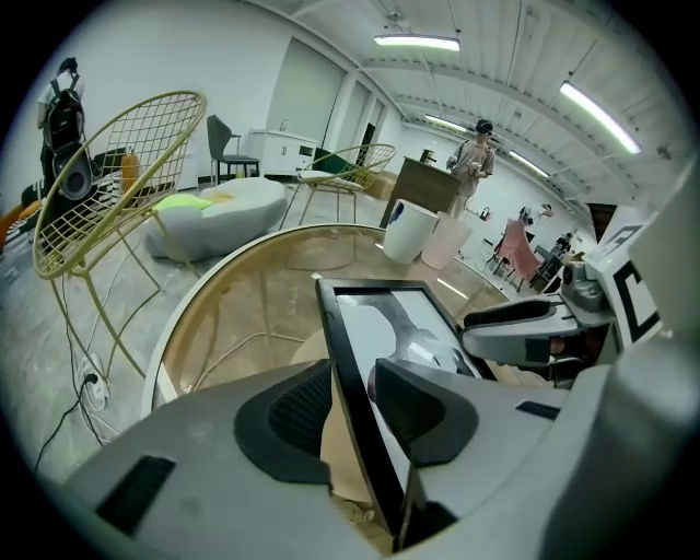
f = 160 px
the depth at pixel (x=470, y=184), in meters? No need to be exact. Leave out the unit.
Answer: 1.46
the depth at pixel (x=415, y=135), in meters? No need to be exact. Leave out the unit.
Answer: 4.11
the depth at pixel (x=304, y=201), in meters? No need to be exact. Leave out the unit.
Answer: 1.80
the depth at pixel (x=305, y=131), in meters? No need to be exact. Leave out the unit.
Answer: 2.45
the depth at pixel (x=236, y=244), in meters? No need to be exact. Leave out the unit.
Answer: 0.70
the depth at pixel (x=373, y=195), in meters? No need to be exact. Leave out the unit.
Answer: 3.51
